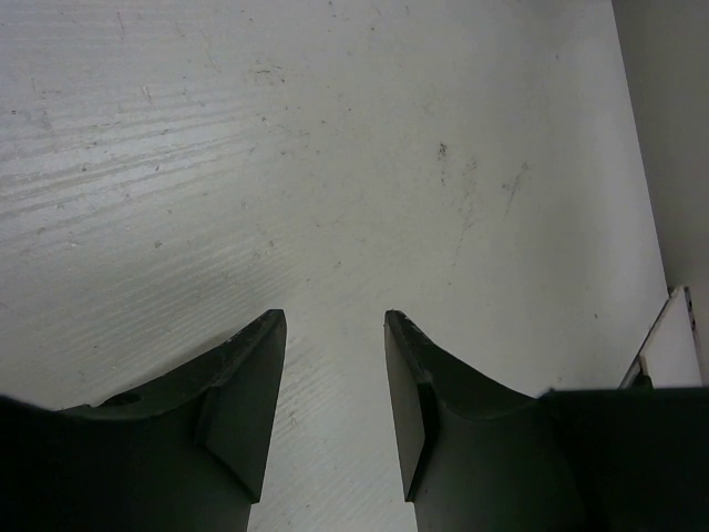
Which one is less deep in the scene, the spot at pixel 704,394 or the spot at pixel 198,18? spot at pixel 704,394
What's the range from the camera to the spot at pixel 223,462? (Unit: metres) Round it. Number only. 0.08
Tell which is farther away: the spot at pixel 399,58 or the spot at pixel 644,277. spot at pixel 644,277
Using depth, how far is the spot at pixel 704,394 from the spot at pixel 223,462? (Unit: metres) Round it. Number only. 0.08
